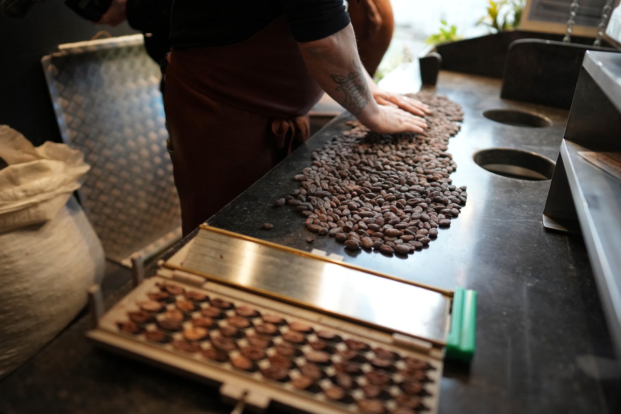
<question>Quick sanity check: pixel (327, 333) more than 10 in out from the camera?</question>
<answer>Yep</answer>
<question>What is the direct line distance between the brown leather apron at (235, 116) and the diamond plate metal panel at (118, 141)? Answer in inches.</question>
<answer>29.3 in</answer>
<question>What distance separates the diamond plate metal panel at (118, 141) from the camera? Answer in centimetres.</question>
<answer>It's roughly 190.5 cm from the lens.</answer>
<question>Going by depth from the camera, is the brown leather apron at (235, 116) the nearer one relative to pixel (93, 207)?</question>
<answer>Yep</answer>
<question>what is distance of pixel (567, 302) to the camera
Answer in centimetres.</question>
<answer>93.1 cm from the camera.</answer>
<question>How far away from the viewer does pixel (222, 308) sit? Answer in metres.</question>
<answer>I'd estimate 0.867 m.</answer>
